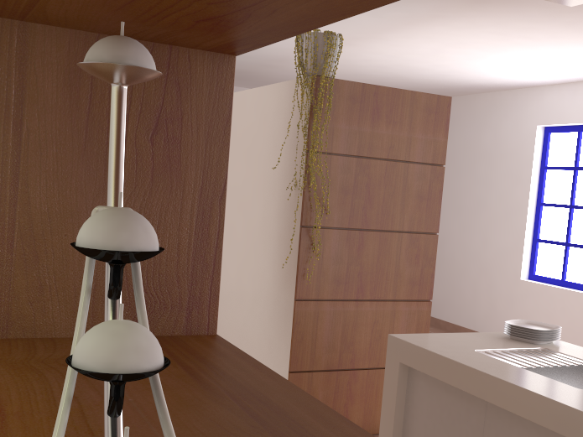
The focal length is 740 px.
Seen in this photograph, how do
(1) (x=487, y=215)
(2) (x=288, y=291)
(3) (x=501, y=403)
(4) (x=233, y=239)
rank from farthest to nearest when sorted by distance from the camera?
(1) (x=487, y=215), (4) (x=233, y=239), (2) (x=288, y=291), (3) (x=501, y=403)

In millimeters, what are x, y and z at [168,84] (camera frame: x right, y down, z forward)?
(-110, -120, 680)

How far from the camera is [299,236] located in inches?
158

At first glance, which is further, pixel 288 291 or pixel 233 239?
pixel 233 239

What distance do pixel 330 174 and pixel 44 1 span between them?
11.5 feet

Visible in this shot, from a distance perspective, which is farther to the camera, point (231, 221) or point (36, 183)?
point (231, 221)

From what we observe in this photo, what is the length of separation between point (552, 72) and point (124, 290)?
5986 millimetres

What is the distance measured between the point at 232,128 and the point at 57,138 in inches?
174

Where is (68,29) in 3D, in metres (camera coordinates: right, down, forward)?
(-0.19, -0.16, 0.64)

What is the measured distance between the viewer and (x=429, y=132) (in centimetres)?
429

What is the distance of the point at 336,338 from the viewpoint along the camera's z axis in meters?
4.13

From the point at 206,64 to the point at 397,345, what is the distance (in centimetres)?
263

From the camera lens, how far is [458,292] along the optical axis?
7.72 meters

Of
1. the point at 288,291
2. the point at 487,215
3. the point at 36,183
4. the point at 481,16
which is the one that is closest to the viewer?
the point at 36,183

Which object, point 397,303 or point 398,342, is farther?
point 397,303

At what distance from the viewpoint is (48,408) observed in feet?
1.51

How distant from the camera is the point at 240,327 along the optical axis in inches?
186

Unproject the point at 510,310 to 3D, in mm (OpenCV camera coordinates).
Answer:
(2087, 878, 6991)

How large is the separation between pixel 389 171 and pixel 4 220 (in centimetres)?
366

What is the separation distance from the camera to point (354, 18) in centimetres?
477

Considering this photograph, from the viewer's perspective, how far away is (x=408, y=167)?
13.9ft

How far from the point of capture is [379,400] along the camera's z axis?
4285mm

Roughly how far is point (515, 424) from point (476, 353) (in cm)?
45
